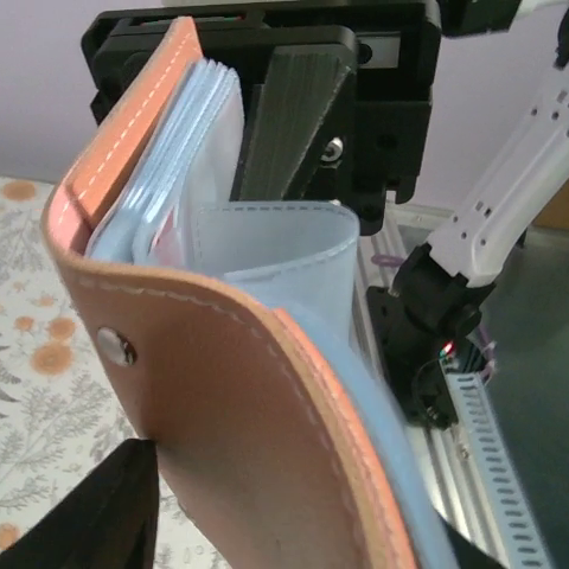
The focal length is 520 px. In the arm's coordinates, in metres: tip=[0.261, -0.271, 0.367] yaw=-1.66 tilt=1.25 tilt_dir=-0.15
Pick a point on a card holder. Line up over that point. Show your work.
Card holder: pixel (301, 498)
Spot straight below the gripper: (245, 468)
Error right in the image ≈ 0.005 m
Error up in the image ≈ -0.013 m
Image right, in the arm's axes = (cos(yaw), sin(yaw)) = (cos(-1.66), sin(-1.66)) = (-0.089, -0.996)
Image up, in the arm's axes = (-sin(yaw), cos(yaw)) = (0.996, -0.089)
Move = error right × image right + error up × image up = 0.005 × (-0.089, -0.996) + (-0.013) × (0.996, -0.089) = (-0.013, -0.004) m
New position = tip + move = (0.261, -0.271) + (-0.013, -0.004) = (0.248, -0.275) m
Distance to move = √((-0.013)² + (-0.004)²) = 0.014 m
Already lined up (within 0.02 m)? 0.014 < 0.02, so yes
